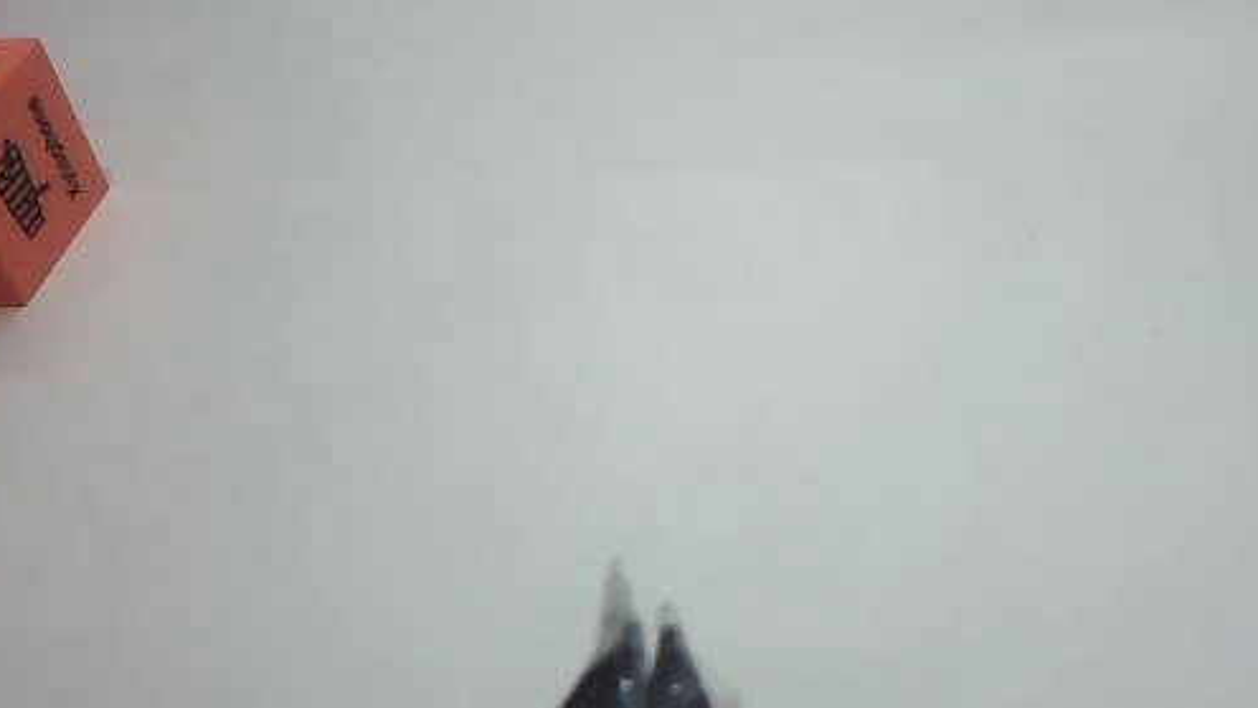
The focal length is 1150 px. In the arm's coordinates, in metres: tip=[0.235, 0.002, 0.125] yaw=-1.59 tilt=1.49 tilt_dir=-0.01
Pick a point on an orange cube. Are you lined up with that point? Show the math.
Orange cube: pixel (6, 171)
Going straight down, the gripper lands: below the image
Gap right in the image ≈ -0.189 m
Gap up in the image ≈ 0.183 m
Image right, in the arm's axes = (cos(yaw), sin(yaw)) = (cos(-1.59), sin(-1.59)) = (-0.019, -1.000)
Image up, in the arm's axes = (-sin(yaw), cos(yaw)) = (1.000, -0.019)
Move = gap right × image right + gap up × image up = -0.189 × (-0.019, -1.000) + 0.183 × (1.000, -0.019) = (0.187, 0.186) m
New position = tip + move = (0.235, 0.002) + (0.187, 0.186) = (0.422, 0.188) m
Length of the move = √(0.187² + 0.186²) = 0.264 m
Lined up (within 0.02 m)? 0.264 ≥ 0.02, so no
